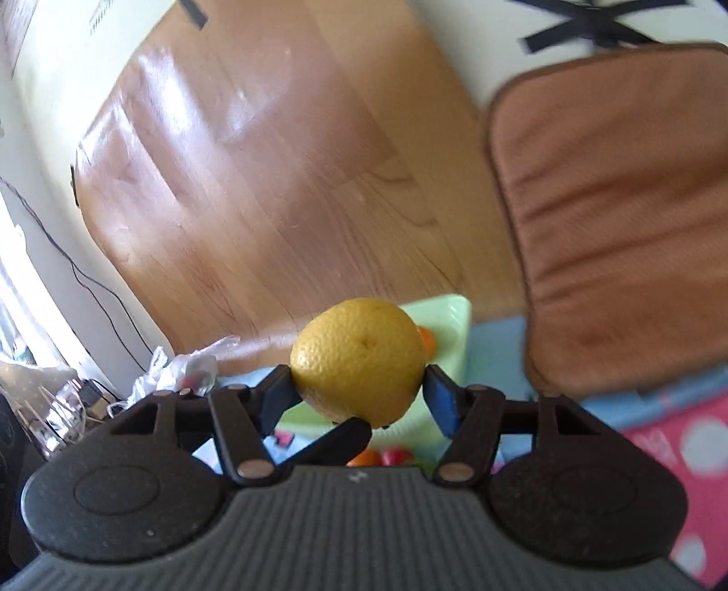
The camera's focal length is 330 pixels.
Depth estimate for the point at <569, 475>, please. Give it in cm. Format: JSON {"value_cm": 4.7}
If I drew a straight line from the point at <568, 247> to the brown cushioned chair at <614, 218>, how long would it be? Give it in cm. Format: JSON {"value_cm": 5.8}
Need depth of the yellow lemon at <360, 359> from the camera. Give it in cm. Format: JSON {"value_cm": 11.3}
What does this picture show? A black gripper holds a round yellow fruit in front of a light green container, with a wooden panel and a brown padded chair back behind it.
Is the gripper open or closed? It is closed around a yellow fruit.
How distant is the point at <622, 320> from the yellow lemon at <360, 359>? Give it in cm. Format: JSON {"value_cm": 23.9}
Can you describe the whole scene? A black two-fingered gripper is holding a yellow fruit up in a room, and a light green container with some orange and red items is behind it. A large wooden panel and a brown padded chair back fill much of the background. There is crumpled clear or white plastic on the left and a pink cloth with pale spots on the right.
